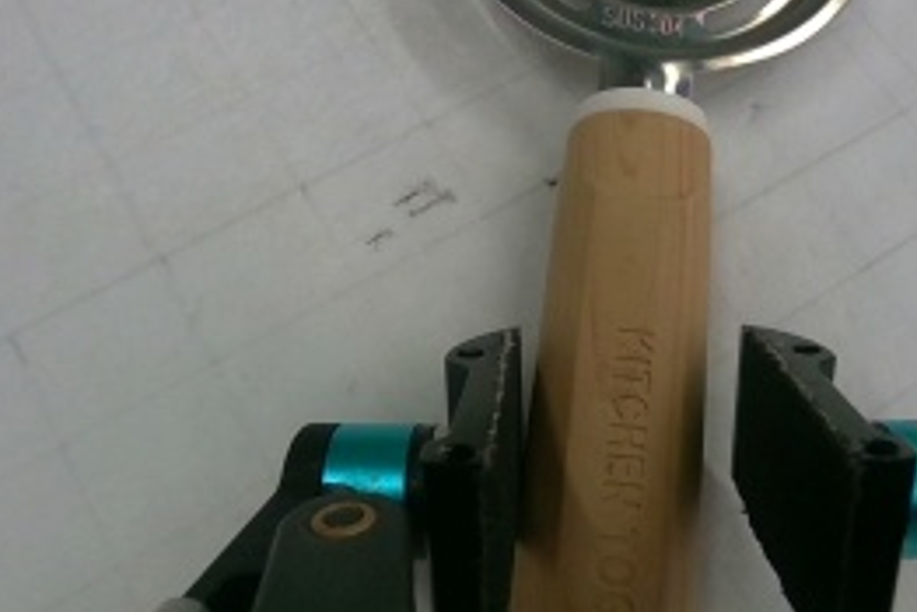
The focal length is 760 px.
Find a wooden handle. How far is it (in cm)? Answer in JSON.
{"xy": [600, 582], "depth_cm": 8.0}
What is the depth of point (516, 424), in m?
0.086
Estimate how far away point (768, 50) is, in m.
0.118
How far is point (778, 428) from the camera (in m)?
0.081
